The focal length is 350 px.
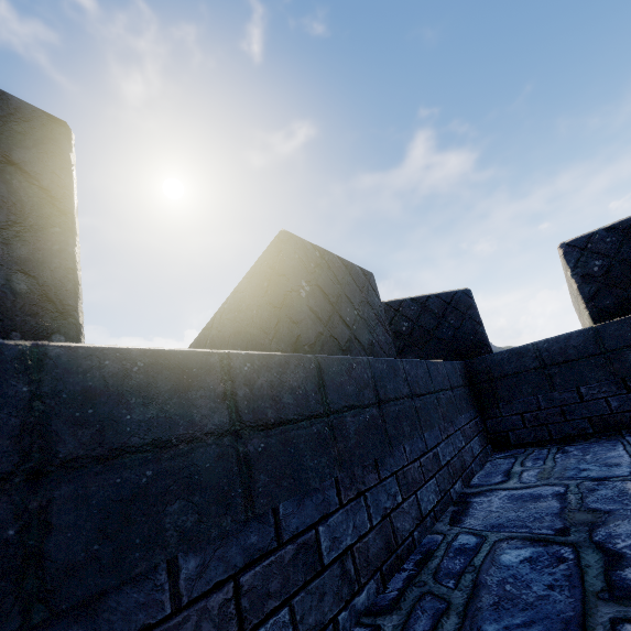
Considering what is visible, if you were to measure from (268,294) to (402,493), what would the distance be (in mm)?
1436

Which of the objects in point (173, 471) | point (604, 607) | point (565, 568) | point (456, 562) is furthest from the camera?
point (456, 562)

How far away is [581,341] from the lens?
11.1ft

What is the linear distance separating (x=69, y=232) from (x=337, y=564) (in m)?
1.50

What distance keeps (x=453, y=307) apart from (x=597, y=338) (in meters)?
1.59

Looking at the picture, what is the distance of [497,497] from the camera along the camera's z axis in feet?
7.37

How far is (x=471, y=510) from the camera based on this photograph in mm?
2117

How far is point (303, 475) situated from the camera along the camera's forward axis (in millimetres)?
1286

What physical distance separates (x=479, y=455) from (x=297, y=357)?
2661 mm

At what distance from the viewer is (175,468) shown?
92 centimetres

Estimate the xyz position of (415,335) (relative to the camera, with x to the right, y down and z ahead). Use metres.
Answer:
(1.26, 0.26, 4.37)

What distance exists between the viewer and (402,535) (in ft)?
5.57

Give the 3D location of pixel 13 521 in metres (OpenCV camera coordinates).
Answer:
(-0.55, 0.38, 0.65)

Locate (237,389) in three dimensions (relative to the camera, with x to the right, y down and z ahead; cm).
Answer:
(-26, 25, 118)

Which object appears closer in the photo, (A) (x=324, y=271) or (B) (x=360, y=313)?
(A) (x=324, y=271)

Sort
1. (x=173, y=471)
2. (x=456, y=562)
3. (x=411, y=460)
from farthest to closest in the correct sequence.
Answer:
(x=411, y=460)
(x=456, y=562)
(x=173, y=471)

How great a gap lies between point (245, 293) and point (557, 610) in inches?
86.1

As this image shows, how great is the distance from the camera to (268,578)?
1028 millimetres

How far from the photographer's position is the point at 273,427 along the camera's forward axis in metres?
1.25

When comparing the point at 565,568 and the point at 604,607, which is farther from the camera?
the point at 565,568

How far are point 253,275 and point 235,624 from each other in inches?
75.0

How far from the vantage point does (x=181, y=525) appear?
880 mm

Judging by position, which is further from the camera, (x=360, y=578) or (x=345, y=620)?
(x=360, y=578)
